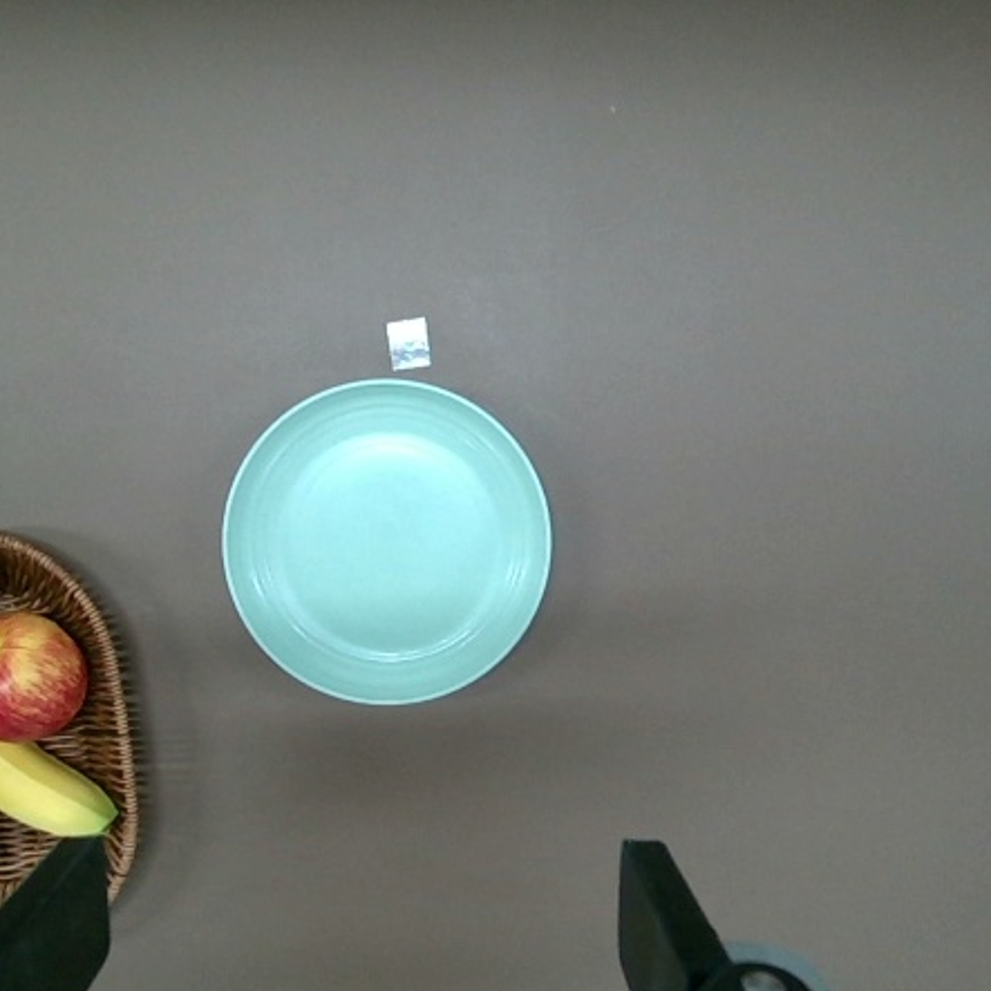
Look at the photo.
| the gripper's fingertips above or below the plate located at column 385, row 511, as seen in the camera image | below |
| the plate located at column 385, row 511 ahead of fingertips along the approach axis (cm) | 38 |
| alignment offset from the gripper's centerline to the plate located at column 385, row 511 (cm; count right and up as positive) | [-1, 4] |
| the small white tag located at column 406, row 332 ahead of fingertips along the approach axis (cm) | 39 |
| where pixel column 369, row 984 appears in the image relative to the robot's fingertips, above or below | below |
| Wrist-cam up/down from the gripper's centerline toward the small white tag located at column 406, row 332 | up |
